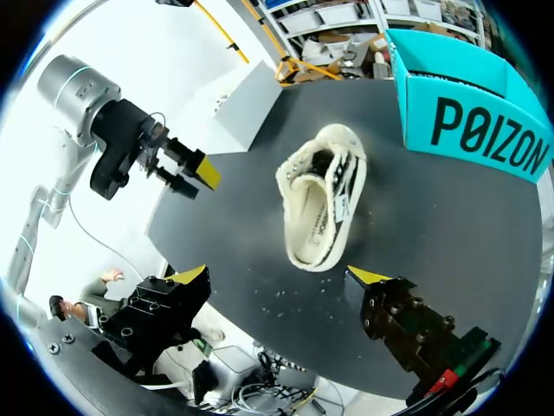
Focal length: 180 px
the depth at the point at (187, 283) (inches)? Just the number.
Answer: 3.1
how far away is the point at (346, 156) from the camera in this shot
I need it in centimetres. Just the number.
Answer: 24.8
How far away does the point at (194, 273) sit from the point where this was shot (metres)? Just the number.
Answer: 0.092
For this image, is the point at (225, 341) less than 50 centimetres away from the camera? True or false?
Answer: False.
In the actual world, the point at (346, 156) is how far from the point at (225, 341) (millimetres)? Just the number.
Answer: 1383
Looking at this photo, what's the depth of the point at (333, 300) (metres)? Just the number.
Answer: 0.234
